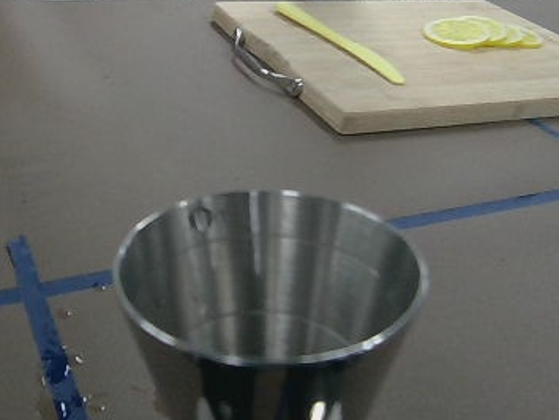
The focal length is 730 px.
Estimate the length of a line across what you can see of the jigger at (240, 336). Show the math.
Real size ≈ 6.3 cm
Endpoints: (135, 336), (401, 336)
Size in the image = 401 - 135 = 266 px
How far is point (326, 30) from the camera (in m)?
0.626
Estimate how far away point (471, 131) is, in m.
0.535
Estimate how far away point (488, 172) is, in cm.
48.1
